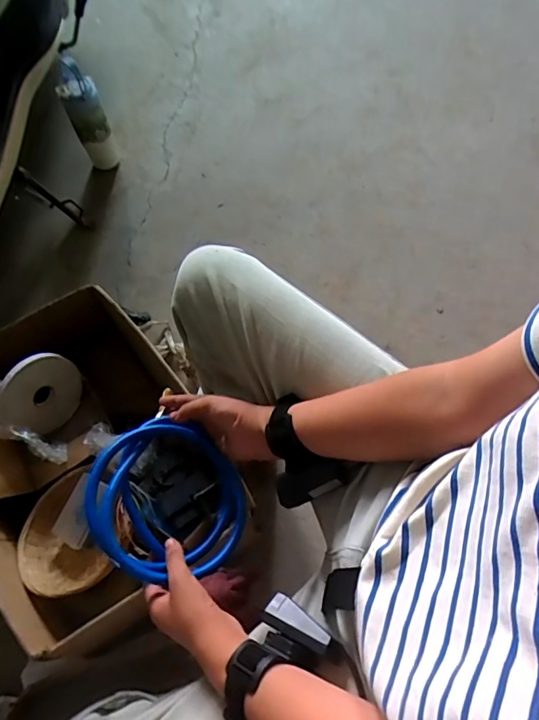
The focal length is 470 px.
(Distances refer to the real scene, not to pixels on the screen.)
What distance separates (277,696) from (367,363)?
0.301 m

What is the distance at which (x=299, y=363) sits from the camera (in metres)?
0.503

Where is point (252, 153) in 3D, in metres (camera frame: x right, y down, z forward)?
(-0.050, -0.591, 1.347)

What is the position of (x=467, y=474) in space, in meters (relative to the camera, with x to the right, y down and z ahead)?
(0.127, 0.073, 0.302)

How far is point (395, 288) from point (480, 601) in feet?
3.118

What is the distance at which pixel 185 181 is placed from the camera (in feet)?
4.249

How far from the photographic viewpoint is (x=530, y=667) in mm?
192

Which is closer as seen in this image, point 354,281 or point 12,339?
point 12,339

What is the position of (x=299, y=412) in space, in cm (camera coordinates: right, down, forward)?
(3.0, 5.3, 47.1)

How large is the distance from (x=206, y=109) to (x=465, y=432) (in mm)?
1400

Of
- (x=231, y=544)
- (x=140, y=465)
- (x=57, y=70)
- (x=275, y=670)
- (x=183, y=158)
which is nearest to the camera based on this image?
(x=275, y=670)

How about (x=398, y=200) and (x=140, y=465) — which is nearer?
(x=140, y=465)

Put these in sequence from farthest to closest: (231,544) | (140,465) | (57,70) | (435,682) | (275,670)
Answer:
1. (57,70)
2. (140,465)
3. (231,544)
4. (275,670)
5. (435,682)

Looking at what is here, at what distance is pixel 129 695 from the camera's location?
0.660 m

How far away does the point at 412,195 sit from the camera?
1.273 m

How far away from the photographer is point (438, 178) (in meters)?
1.262

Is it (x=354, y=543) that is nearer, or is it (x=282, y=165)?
(x=354, y=543)

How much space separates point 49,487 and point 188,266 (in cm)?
53.4

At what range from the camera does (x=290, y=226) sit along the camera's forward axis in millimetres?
1195

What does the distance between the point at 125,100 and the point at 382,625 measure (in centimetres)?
149.6

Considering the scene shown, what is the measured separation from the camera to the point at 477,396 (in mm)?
332

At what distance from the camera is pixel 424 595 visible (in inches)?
11.48

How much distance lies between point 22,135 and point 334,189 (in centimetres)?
77.6
